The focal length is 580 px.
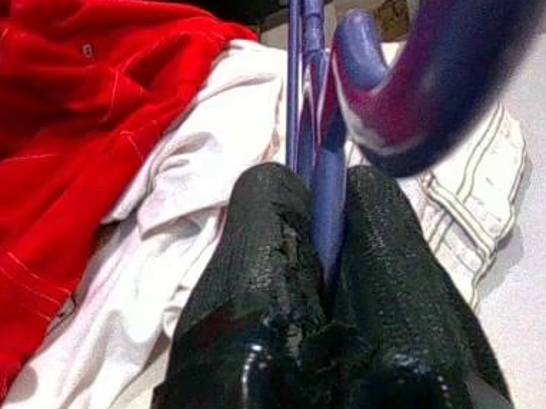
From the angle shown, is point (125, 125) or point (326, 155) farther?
point (125, 125)

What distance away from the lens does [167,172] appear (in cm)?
30.2

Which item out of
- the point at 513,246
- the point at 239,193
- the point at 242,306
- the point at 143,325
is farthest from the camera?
the point at 513,246

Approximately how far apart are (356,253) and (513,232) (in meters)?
0.305

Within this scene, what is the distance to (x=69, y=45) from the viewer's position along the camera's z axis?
1.122 feet

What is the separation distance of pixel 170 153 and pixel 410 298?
0.831 feet

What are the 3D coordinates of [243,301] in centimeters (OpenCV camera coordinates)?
(-0.3, 1.0, 6.4)

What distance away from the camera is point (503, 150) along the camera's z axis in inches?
15.42

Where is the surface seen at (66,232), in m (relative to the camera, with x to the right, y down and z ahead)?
(-0.102, 0.013, 0.287)

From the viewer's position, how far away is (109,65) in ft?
1.147

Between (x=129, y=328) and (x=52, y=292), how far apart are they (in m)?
0.041

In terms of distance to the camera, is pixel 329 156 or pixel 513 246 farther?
pixel 513 246

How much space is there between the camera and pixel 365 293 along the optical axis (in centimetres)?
6.7

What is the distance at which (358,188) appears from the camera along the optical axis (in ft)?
0.263

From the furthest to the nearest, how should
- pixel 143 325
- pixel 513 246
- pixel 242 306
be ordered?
pixel 513 246
pixel 143 325
pixel 242 306

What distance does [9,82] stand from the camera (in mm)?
315

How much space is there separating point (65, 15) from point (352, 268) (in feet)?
1.059

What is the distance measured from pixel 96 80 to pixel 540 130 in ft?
1.135

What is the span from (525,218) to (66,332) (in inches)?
10.57

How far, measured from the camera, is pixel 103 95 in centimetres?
33.1

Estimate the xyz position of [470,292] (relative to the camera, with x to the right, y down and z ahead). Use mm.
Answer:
(99, 43, 298)

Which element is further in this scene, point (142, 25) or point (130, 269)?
point (142, 25)

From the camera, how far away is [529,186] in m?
0.391
